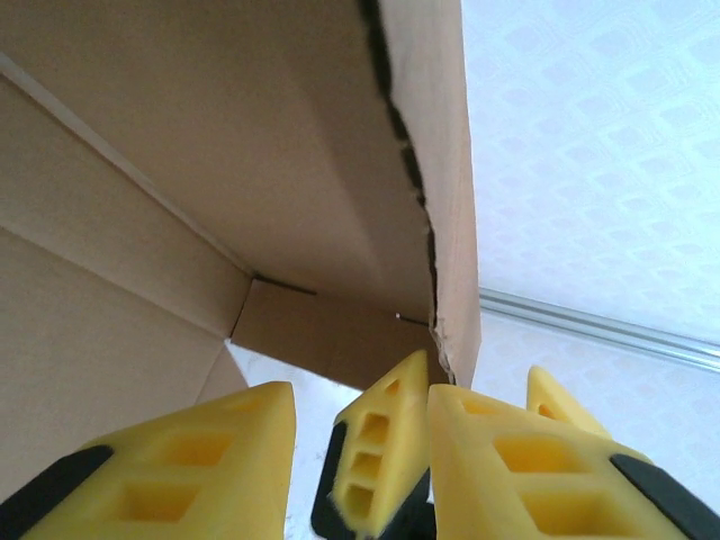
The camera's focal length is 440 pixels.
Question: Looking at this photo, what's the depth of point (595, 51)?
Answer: around 0.369 m

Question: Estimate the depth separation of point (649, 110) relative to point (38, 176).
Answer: around 0.231 m

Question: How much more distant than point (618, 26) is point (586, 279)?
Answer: around 0.314 m

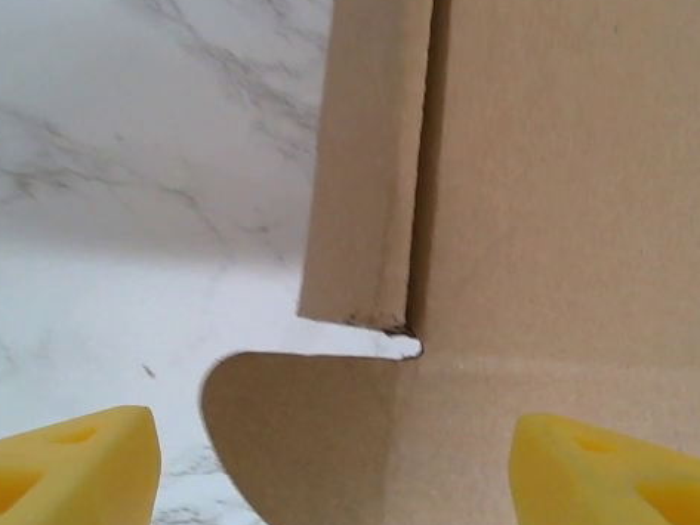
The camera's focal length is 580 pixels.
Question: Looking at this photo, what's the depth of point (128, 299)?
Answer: around 0.237 m

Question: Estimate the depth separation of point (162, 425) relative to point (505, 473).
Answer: around 0.104 m

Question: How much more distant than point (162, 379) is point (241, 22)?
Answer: around 0.060 m

